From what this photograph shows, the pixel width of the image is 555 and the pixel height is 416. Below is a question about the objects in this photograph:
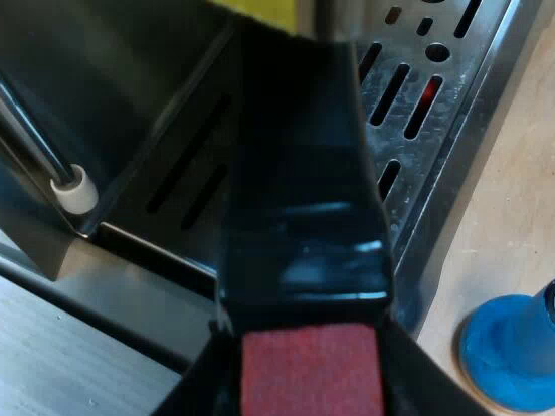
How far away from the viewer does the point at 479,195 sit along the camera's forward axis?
0.312 metres

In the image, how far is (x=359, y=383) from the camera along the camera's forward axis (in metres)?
0.085

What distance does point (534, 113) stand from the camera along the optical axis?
13.23 inches

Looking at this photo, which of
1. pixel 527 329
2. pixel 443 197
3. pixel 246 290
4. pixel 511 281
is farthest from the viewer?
pixel 511 281

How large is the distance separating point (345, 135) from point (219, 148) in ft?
0.526

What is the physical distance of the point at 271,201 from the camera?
0.313 ft

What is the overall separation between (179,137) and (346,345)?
190mm

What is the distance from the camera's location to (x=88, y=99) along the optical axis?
21.4 centimetres

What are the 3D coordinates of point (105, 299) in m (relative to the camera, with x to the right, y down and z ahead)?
(-0.066, 0.035, 0.233)

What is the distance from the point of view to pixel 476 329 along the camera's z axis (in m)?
0.265

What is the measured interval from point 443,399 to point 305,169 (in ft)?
0.134

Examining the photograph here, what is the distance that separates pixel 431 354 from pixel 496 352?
2.9cm

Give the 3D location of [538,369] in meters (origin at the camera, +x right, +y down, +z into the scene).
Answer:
(0.103, 0.064, 0.239)

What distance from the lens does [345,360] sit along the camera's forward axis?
8.6 centimetres

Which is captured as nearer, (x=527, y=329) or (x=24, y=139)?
(x=24, y=139)

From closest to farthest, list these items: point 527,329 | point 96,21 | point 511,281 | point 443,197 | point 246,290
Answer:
1. point 246,290
2. point 96,21
3. point 527,329
4. point 443,197
5. point 511,281

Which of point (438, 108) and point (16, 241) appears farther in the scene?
point (438, 108)

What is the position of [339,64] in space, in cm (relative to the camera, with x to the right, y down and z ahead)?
(1.1, -2.6, 11.2)

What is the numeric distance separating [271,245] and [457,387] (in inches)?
1.32

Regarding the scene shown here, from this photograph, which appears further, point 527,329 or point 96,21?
point 527,329

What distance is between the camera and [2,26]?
16.7 cm

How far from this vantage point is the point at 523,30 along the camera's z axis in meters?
0.292

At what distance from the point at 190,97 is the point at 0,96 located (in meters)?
0.114
